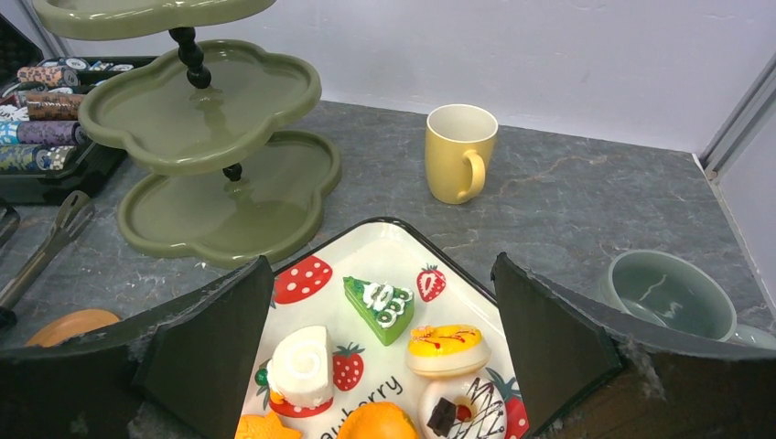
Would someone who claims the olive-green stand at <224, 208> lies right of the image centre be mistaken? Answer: yes
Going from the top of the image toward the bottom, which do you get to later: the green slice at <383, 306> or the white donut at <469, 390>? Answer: the white donut
